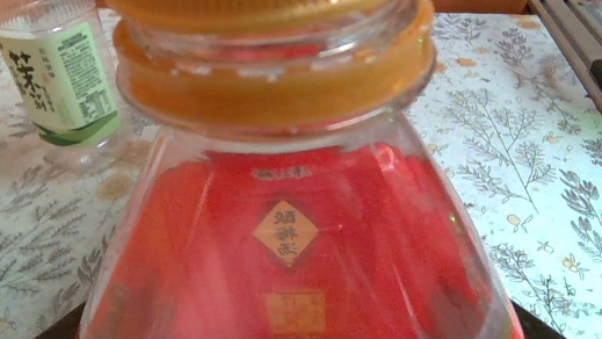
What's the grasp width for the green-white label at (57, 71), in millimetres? about 62 mm
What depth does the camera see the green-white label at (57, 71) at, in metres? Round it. about 0.30 m
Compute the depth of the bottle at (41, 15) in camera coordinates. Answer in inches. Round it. about 11 in
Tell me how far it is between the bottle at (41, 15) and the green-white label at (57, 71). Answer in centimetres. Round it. about 4 cm
